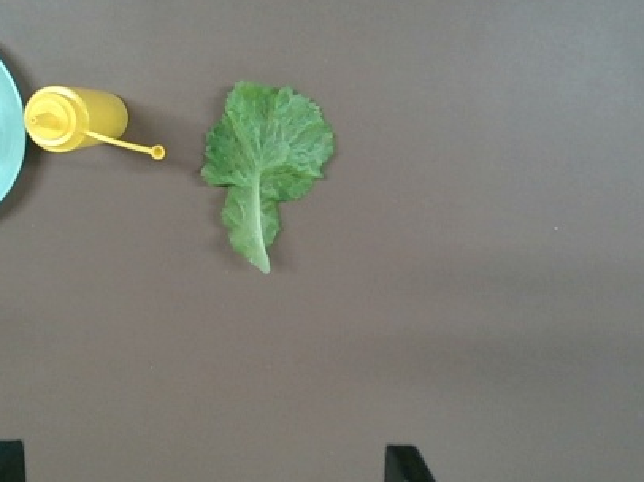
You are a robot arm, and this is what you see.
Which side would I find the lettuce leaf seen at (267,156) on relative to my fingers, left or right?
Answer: right
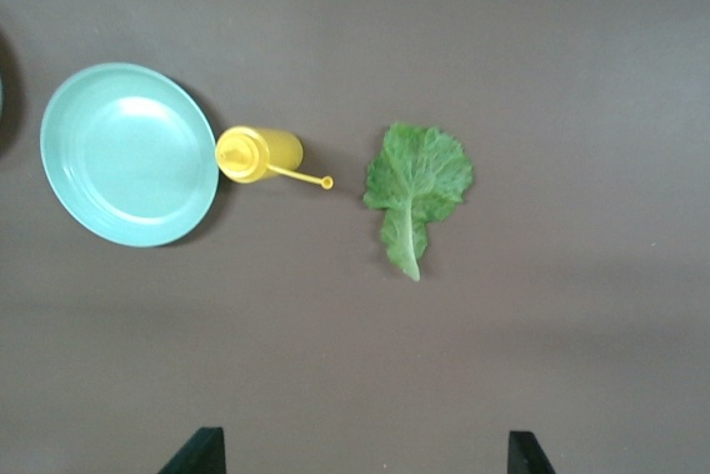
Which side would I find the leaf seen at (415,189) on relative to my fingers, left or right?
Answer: right
